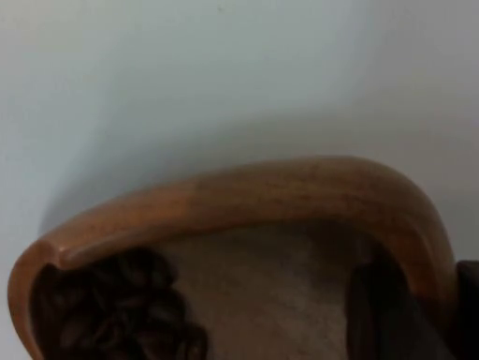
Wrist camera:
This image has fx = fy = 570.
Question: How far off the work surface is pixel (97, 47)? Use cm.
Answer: approximately 0.0 centimeters

